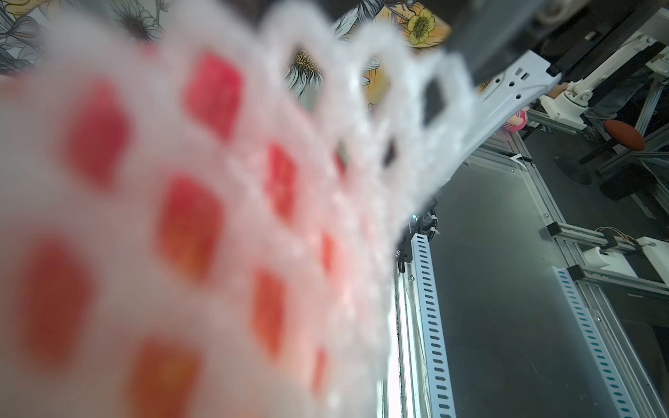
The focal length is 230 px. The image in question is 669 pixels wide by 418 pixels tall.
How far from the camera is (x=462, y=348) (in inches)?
16.19

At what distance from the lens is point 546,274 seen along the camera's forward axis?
21.49 inches

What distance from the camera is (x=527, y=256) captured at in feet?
1.85

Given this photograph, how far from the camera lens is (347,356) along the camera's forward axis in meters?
0.10

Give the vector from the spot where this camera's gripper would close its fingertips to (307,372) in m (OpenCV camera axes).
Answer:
(-0.006, -0.005, -0.028)

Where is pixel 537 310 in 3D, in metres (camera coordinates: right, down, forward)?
(0.438, 0.211, 0.489)

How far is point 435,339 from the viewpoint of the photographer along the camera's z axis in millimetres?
409

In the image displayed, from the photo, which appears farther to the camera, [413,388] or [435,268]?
[435,268]

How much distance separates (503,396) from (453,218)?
1.057ft

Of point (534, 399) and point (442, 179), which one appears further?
point (534, 399)

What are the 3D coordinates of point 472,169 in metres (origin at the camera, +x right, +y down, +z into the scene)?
(0.434, -0.093, 0.703)

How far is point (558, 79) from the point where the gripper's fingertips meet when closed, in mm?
383

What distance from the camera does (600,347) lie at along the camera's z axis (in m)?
0.48

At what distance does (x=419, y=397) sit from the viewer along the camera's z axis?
1.171 feet

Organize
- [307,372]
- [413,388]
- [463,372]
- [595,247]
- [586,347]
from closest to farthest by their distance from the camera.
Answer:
[307,372] → [413,388] → [463,372] → [586,347] → [595,247]

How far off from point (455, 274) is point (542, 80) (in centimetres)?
34.6

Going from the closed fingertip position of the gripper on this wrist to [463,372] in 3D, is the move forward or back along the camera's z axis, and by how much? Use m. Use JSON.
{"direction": "forward", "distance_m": 0.296}

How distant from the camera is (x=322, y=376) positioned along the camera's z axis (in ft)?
0.22

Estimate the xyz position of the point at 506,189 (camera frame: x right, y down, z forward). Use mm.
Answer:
(524, -34, 686)

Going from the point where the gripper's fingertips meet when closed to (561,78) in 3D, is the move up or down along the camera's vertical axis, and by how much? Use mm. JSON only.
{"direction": "up", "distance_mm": 189}

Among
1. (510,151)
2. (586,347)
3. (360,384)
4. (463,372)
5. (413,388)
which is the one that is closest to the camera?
(360,384)

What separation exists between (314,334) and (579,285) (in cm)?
76.2

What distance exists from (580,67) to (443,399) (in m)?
0.46

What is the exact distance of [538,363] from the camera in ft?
1.41

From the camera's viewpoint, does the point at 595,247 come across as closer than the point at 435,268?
No

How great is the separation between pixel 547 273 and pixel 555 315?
0.10 metres

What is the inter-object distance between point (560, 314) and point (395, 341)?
1.291 ft
